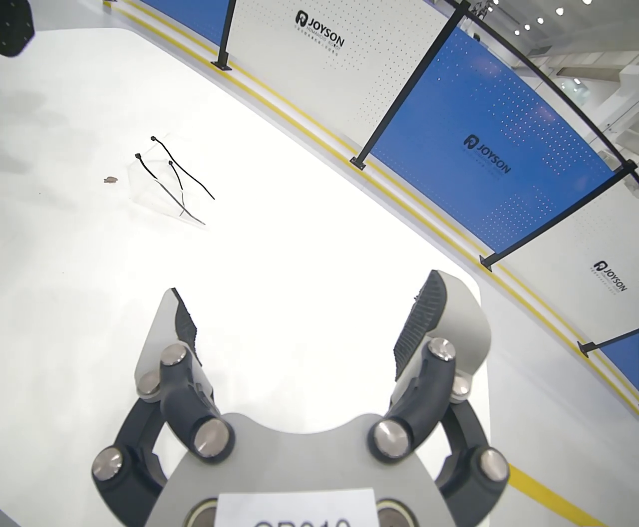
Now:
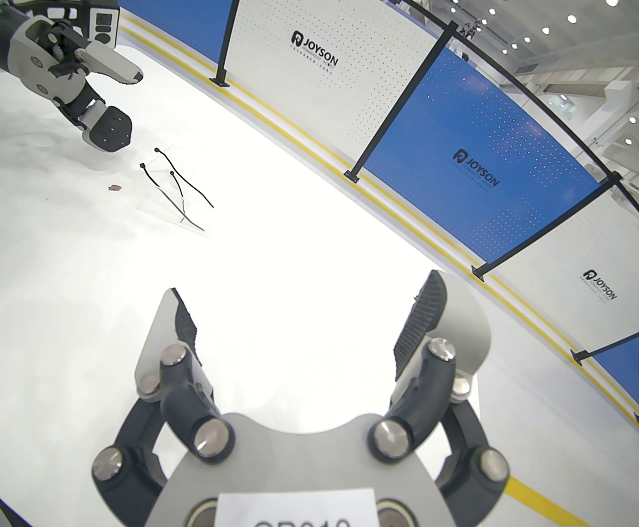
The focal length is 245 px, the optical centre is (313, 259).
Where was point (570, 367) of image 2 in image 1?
[576, 359]
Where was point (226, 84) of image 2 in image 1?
[228, 67]
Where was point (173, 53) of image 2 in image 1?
[174, 36]
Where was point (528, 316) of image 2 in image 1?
[536, 306]
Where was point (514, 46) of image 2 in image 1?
[527, 27]
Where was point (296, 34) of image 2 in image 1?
[301, 13]
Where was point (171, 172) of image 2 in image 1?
[170, 162]
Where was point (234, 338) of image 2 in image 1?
[237, 338]
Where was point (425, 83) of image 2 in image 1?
[435, 65]
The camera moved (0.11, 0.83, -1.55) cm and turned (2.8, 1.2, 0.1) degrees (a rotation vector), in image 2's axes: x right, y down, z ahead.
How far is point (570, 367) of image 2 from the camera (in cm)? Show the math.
In image 1: (576, 359)
Lens distortion: too large to triangulate
Depth ≈ 203.5 cm
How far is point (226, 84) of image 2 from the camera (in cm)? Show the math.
In image 1: (228, 67)
Lens distortion: too large to triangulate
Depth ≈ 173.1 cm
